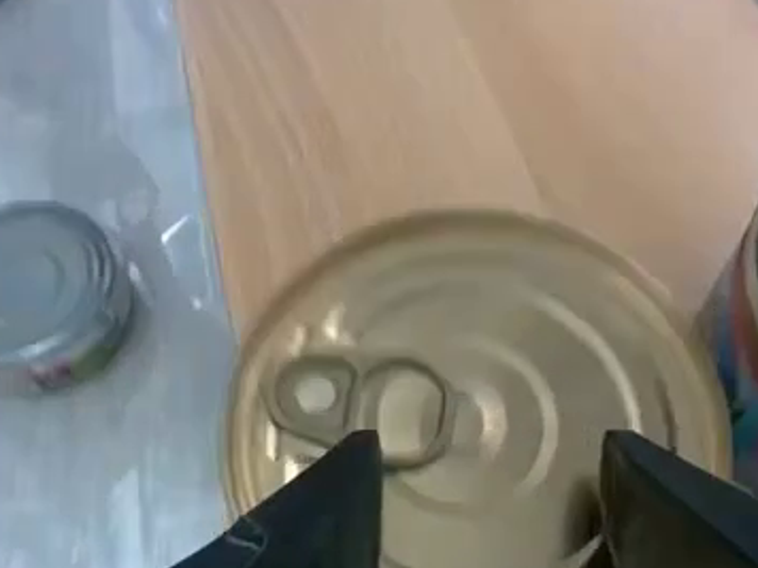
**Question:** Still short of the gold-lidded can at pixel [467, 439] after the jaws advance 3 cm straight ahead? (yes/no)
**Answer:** No.

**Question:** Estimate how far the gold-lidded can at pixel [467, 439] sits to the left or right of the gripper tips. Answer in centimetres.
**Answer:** Around 0.7 cm left.

